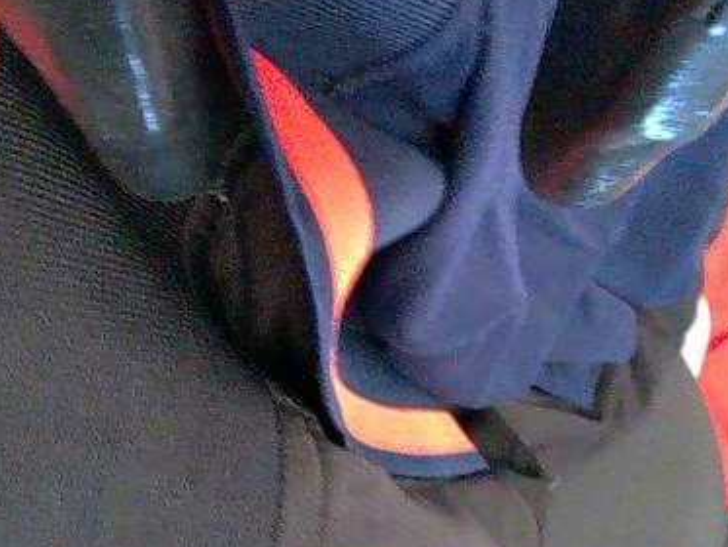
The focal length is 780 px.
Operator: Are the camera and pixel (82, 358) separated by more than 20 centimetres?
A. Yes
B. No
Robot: B.
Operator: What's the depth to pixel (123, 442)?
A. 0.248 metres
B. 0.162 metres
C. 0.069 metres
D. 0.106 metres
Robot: D.
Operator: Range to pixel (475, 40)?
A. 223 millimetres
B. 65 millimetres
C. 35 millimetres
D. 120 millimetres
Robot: D.
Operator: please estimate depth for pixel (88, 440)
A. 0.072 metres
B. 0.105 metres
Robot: B.
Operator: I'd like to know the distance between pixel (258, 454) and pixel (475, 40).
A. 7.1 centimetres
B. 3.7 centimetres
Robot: A.
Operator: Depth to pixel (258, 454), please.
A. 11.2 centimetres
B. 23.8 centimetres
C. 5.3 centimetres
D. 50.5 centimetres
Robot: A.
